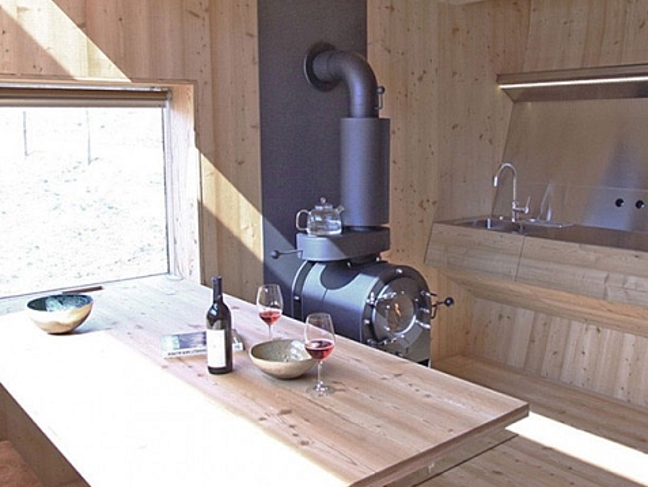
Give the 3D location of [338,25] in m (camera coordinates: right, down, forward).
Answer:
(0.08, -1.22, 3.81)

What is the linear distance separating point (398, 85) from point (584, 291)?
5.14 ft

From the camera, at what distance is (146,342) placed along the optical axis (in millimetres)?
2284

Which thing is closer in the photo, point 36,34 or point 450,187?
point 36,34

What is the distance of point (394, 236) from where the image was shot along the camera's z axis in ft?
14.2

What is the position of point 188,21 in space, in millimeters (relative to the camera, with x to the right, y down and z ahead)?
(-643, -1050, 3161)

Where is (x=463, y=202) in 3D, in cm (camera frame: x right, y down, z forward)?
(92, -28, 471)

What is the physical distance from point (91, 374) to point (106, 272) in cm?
133

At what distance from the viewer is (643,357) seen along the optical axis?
4.09 m

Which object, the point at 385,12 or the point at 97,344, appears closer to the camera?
the point at 97,344

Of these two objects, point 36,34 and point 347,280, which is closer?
point 36,34

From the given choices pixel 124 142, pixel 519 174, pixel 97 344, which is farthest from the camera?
pixel 519 174

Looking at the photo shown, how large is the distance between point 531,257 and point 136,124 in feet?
7.73

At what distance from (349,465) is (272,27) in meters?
2.58

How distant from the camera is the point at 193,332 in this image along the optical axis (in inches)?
93.1

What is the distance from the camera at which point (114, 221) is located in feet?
10.7

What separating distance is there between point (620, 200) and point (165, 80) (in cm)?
279

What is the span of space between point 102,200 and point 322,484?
218 centimetres

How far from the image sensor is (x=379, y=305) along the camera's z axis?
10.8 ft

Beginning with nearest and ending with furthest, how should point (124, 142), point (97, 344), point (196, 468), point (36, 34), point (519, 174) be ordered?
point (196, 468) → point (97, 344) → point (36, 34) → point (124, 142) → point (519, 174)

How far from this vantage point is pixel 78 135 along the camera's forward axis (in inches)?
121

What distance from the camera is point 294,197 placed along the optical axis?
12.1ft

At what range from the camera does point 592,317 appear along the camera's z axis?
4205mm
